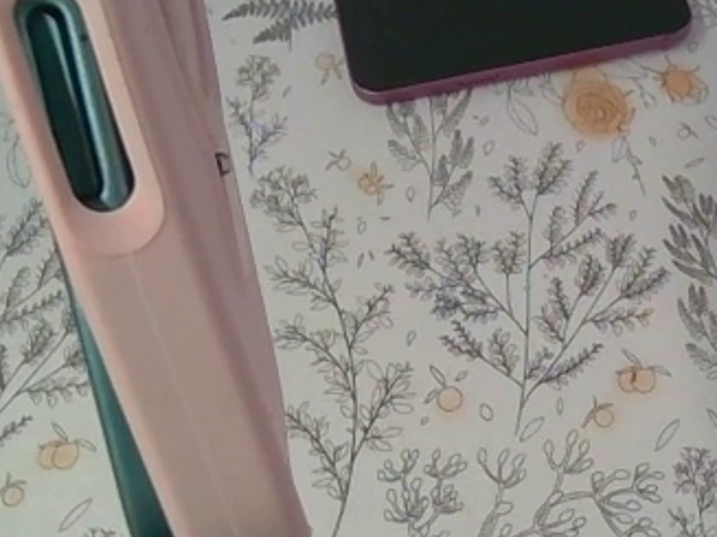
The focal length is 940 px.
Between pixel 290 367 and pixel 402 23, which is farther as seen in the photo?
pixel 402 23

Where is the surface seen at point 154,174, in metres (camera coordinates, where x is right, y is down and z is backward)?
(-0.017, -0.008, -0.087)

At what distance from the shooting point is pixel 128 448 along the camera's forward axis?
0.308 ft

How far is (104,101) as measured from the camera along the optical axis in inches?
3.42

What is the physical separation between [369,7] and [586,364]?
18.2cm

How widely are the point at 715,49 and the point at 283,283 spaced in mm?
207

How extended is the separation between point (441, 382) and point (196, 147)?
253mm

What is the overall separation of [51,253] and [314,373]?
0.114 metres

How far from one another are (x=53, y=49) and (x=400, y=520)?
0.258 meters

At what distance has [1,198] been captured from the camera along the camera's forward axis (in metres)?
0.400

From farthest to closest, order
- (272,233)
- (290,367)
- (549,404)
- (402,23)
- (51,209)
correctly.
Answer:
(402,23) → (272,233) → (290,367) → (549,404) → (51,209)

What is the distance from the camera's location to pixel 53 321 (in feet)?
1.220

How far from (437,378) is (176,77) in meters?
0.255

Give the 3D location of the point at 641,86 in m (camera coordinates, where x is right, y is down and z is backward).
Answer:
(0.119, -0.077, -0.383)

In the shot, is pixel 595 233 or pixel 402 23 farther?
pixel 402 23

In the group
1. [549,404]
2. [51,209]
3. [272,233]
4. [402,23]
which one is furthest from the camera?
[402,23]

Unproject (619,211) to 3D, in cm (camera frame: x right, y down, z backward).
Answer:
(10.2, -2.2, -35.8)

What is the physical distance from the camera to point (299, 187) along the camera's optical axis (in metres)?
0.383

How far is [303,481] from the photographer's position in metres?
0.330

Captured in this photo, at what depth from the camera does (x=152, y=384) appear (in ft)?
0.294

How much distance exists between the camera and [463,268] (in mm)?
357

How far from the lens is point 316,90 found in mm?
403

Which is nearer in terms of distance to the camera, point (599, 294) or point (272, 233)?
point (599, 294)
